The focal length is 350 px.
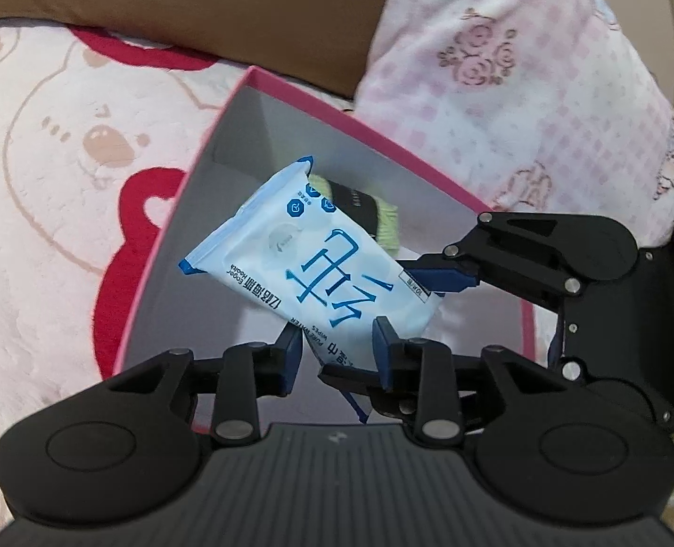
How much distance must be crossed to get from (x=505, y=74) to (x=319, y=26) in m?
0.177

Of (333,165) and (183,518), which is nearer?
(183,518)

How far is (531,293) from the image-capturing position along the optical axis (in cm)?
14.0

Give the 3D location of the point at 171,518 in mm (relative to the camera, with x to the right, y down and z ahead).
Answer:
(-23, 35, 36)

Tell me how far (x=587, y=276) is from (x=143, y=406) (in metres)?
0.162

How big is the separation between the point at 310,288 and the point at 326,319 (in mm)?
16

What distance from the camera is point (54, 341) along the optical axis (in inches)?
6.82

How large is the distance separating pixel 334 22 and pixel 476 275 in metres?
0.260

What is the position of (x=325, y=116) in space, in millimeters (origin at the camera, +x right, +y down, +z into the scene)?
(-7, -106, 221)

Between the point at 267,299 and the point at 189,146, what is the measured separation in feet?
0.626

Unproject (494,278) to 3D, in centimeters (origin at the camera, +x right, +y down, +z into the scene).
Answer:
(7.4, 0.3, 15.4)

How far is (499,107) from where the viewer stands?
0.283 m

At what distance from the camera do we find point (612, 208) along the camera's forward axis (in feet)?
1.248

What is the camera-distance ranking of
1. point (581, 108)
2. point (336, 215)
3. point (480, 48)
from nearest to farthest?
point (336, 215), point (480, 48), point (581, 108)

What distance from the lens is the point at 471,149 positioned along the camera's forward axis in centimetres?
30.0

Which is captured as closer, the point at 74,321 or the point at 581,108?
the point at 74,321

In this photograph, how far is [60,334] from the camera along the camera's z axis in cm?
17.7

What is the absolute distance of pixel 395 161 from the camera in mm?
251

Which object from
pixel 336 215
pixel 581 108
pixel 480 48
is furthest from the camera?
pixel 581 108

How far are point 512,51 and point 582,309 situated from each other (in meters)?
0.253

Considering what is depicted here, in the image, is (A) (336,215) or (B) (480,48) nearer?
(A) (336,215)

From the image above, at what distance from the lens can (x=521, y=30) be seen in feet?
0.740

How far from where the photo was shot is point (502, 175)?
31.7cm
